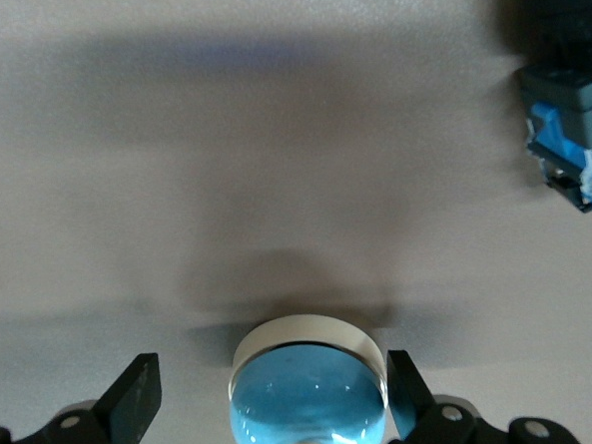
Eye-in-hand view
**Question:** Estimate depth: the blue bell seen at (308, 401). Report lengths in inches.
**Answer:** Approximately 4.8 in

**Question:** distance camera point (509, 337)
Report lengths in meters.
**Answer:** Approximately 0.147 m

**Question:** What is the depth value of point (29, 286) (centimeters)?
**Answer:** Approximately 14.8 cm

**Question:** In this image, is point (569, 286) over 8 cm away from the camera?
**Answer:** Yes

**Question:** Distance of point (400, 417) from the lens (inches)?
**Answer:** Approximately 5.1 in

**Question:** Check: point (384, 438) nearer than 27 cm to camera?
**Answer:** Yes

